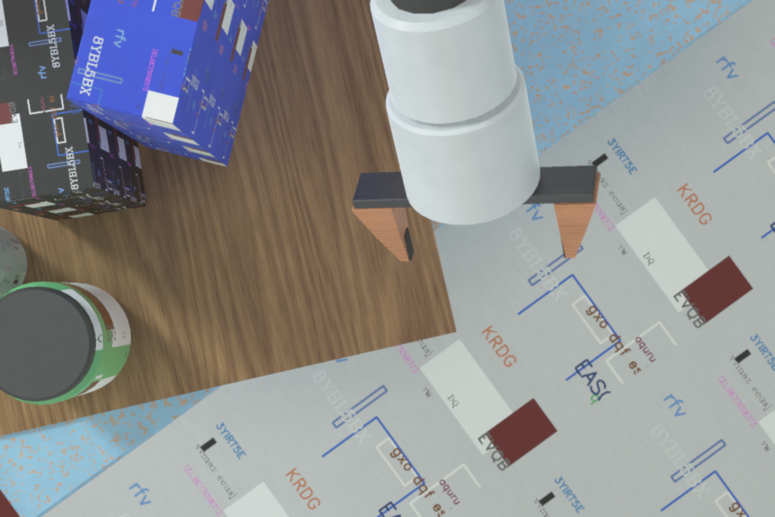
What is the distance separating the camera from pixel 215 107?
3.360 feet

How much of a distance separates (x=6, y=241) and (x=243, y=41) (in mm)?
202

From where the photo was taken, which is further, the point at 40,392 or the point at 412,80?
the point at 40,392

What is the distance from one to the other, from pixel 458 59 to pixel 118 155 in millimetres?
325

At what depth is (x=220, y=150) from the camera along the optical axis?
3.628ft

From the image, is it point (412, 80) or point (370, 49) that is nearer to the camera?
point (412, 80)

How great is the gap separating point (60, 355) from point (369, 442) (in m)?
1.049

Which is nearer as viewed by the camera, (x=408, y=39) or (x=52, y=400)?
(x=408, y=39)

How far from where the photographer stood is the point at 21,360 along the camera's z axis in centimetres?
102.6

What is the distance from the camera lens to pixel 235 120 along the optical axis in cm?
114.5

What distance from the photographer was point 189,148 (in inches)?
41.45

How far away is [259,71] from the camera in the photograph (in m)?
1.167

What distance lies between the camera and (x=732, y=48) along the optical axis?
6.747 feet

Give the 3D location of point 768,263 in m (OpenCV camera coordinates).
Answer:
(0.450, 0.006, 2.051)

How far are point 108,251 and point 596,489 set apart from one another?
3.349ft

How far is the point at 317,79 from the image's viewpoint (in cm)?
116.7

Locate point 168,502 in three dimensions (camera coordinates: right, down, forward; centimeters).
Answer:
(-25.9, 28.7, 204.7)
